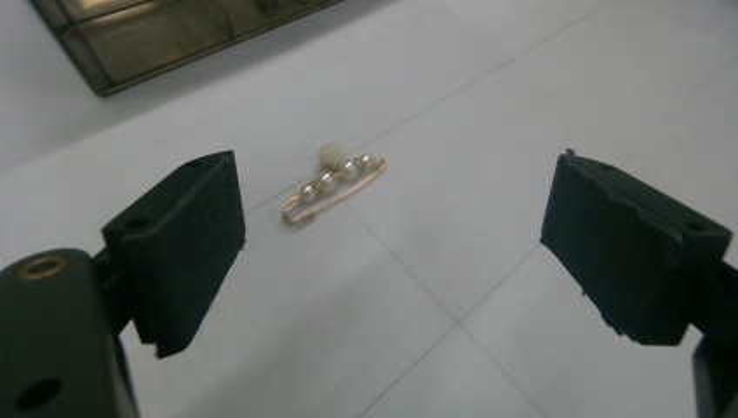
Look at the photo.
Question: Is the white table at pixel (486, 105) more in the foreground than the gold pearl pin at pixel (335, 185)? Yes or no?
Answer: no

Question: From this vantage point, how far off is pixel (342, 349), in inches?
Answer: 5.5in

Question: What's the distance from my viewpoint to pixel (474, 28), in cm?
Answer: 26.5cm

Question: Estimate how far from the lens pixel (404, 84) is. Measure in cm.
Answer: 22.6cm

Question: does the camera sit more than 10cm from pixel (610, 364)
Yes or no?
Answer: yes

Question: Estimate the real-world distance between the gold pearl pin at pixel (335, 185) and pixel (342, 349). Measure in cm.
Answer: 7.4cm

